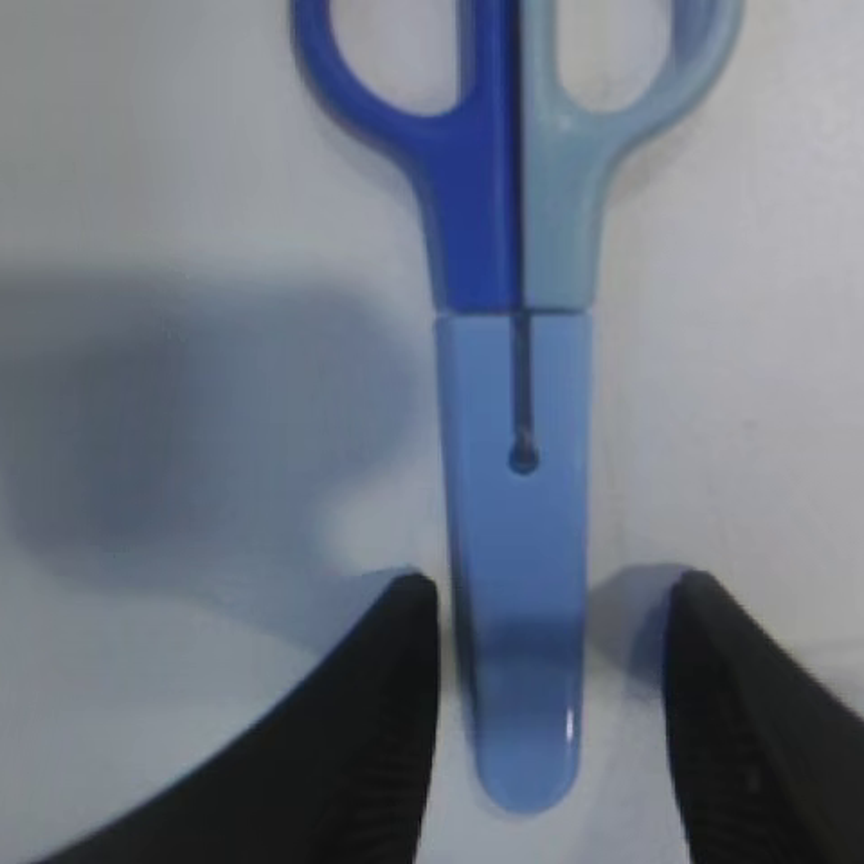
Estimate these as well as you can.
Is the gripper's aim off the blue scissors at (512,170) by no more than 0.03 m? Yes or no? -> no
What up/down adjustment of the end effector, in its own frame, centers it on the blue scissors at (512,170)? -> up: 60 mm
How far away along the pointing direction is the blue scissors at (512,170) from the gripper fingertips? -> roughly 10 mm
